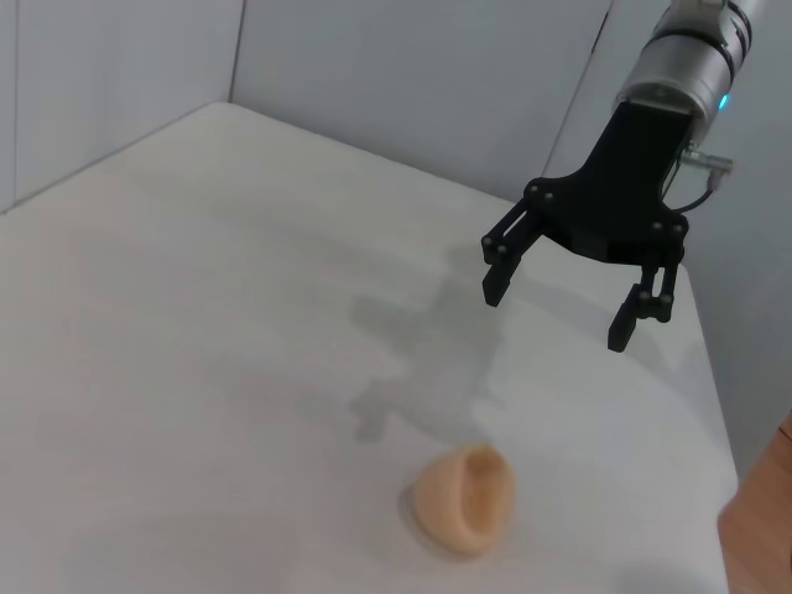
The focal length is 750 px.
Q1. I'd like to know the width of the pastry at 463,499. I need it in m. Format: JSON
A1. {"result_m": 0.057}

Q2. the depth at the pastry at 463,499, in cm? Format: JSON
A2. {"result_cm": 44.1}

